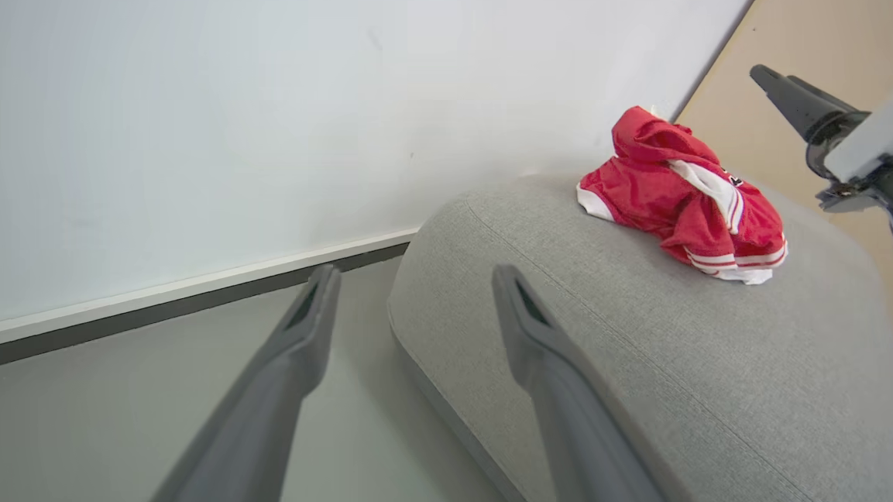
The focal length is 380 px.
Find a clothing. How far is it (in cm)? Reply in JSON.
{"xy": [678, 199], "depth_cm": 40.1}
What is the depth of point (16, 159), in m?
0.36
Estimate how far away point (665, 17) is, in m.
0.93
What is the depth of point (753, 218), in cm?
38.1
